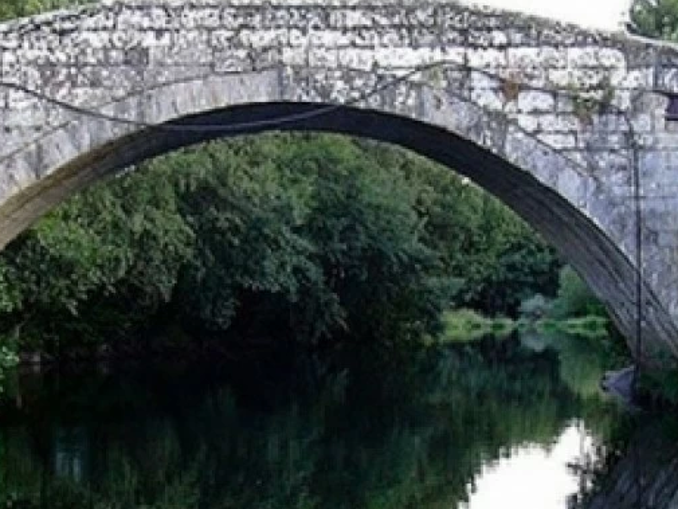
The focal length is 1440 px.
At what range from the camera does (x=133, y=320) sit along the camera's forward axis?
27.0 metres

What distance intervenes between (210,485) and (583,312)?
34977 millimetres

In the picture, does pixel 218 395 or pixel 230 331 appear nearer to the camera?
pixel 218 395

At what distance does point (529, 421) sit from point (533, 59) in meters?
3.93

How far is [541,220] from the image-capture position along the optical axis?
15.3 m

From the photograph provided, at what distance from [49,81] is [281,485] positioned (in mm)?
4894

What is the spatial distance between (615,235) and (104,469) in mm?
5365

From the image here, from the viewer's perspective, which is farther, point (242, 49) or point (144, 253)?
point (144, 253)

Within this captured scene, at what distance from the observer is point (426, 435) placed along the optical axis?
1378 cm

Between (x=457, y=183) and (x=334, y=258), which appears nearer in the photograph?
(x=334, y=258)

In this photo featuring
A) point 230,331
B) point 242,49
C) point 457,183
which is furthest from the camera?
point 457,183

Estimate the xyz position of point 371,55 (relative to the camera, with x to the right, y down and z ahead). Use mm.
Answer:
(302, -1863, 13599)

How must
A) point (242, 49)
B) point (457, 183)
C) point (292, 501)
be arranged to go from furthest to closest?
1. point (457, 183)
2. point (242, 49)
3. point (292, 501)

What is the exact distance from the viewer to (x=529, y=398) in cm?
1829

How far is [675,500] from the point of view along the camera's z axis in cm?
957

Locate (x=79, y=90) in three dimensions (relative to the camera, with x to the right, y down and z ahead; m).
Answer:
(-2.41, -1.52, 13.43)

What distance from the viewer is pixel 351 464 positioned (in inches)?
468

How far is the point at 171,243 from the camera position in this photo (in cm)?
2351

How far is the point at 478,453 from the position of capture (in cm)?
1243

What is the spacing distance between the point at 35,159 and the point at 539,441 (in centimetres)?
537

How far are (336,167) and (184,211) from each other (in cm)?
691

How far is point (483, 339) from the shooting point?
40733 millimetres

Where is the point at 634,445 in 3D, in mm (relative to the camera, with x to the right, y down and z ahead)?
(2557, 1651, 12499)
